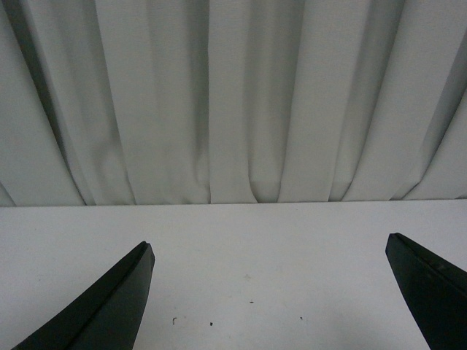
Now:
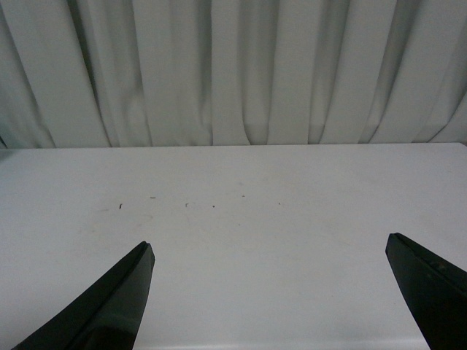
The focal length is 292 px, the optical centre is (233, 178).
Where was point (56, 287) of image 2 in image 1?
[57, 288]
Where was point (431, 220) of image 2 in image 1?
[430, 220]
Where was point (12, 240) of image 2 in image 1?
[14, 240]
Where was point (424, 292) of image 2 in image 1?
on the gripper
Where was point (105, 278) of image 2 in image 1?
on the gripper
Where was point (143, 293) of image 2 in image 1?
on the gripper
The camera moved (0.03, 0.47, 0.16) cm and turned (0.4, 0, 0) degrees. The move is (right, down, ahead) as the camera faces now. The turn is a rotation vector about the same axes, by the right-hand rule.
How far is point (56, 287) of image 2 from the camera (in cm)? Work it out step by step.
Same point in image 1: (57, 288)
Lens distortion: small
Without the rotation = (57, 288) rotated by (-0.4, 0, 0) degrees = (57, 290)
Parallax in y = 290 - 287 = 3 px, too small to triangulate
Depth ≈ 39.5 cm
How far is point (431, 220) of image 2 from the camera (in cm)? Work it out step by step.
Same point in image 1: (430, 220)
Lens distortion: small
Without the rotation = (430, 220) rotated by (-0.4, 0, 0) degrees = (430, 222)
Parallax in y = 222 - 220 = 2 px, too small to triangulate
Depth ≈ 50.4 cm
